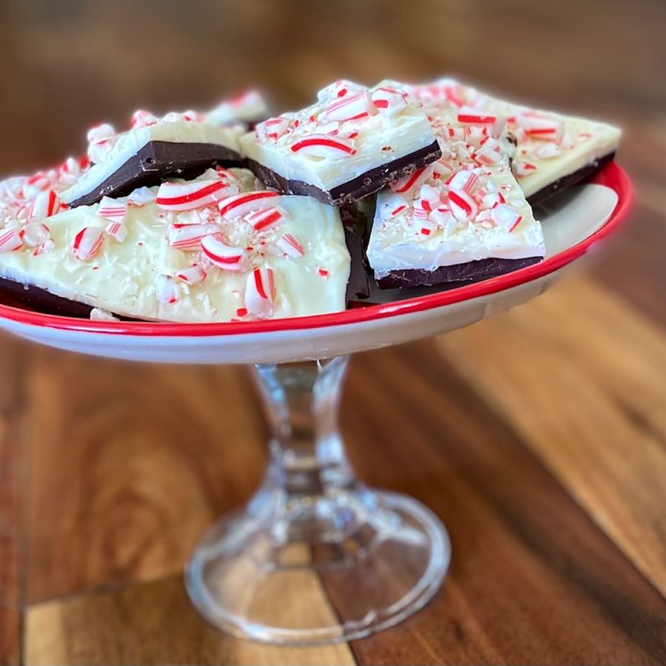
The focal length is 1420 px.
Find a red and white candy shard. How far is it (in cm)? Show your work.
Pixel: (192, 194)
Endpoints: (157, 199), (229, 189)
Apparent span = √((229 - 157)² + (199 - 189)²) = 73 px
Actual span ≈ 2.1 cm
Depth = focal length · actual span / apparent span = 1420 · 2.1 / 73 = 40.8 cm
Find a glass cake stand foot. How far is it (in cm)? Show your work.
Pixel: (314, 532)
Endpoints: (312, 362), (319, 640)
Apparent span = √((319 - 312)² + (640 - 362)²) = 278 px
Actual span ≈ 10.0 cm
Depth = focal length · actual span / apparent span = 1420 · 10.0 / 278 = 51.1 cm
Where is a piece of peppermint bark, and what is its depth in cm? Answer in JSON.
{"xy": [171, 256], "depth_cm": 39.5}
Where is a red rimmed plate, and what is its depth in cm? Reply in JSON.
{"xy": [318, 330], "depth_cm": 36.9}
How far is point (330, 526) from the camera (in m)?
0.524
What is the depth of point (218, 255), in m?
0.392
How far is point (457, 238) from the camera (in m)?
0.394
